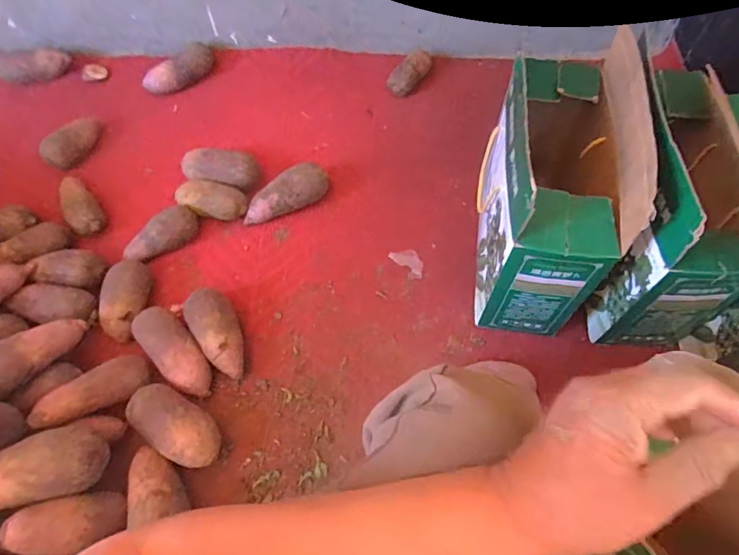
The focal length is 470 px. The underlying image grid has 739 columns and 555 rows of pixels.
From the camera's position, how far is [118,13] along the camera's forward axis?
1018mm

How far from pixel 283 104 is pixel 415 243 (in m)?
0.447

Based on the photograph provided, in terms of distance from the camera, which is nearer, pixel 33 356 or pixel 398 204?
pixel 33 356

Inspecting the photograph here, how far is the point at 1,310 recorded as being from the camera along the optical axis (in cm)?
78.7

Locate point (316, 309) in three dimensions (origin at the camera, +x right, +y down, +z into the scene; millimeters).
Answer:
(-93, 56, 837)

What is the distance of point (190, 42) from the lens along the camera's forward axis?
1.059 metres

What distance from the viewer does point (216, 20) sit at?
1.033 meters

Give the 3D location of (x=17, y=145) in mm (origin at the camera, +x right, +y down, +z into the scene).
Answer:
(-741, -277, 1021)

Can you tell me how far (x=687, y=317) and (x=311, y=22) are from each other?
900 millimetres

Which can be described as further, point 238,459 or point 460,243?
point 460,243

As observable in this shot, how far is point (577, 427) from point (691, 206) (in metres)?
0.406

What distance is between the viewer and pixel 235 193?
34.79 inches

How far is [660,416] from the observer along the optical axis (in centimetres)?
21.7

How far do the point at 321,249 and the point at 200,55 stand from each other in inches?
21.68

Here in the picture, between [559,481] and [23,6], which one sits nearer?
[559,481]

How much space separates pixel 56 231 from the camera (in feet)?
2.874

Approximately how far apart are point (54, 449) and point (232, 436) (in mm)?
226

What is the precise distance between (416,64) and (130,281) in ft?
2.326

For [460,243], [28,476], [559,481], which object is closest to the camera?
[559,481]

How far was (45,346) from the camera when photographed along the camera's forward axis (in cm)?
70.3

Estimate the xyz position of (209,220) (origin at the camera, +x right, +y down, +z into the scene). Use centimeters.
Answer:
(-29.4, -10.5, 88.7)

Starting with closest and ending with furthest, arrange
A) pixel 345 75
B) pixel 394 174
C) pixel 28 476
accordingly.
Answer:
1. pixel 28 476
2. pixel 394 174
3. pixel 345 75

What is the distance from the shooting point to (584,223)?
1.938 feet
